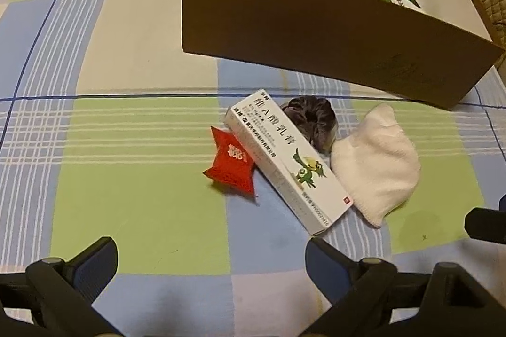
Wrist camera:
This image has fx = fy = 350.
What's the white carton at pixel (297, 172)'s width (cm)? 4.5
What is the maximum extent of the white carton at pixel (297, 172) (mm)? 124
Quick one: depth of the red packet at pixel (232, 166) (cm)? 28.2
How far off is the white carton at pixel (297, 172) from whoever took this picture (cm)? 27.2
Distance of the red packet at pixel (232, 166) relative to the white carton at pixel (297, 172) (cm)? 5.2
